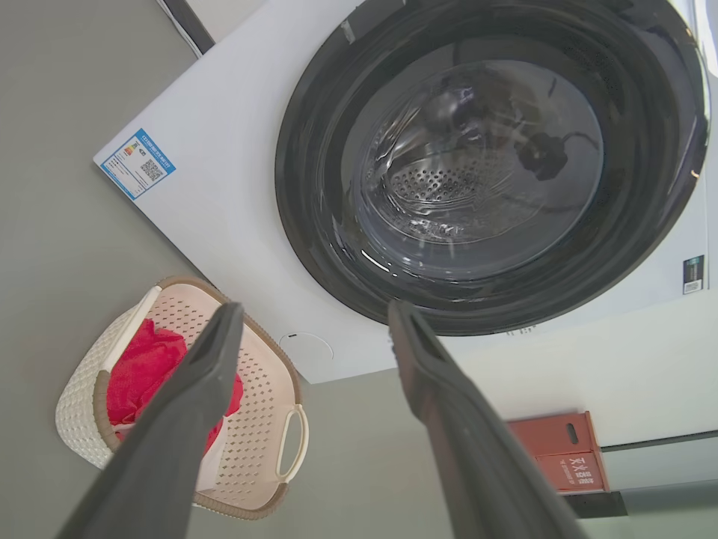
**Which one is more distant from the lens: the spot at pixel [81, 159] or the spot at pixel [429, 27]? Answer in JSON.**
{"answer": "spot at pixel [81, 159]"}

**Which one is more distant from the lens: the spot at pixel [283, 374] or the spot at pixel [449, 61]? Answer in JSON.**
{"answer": "spot at pixel [283, 374]"}

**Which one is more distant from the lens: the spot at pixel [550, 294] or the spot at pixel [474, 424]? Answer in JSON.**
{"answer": "spot at pixel [550, 294]"}

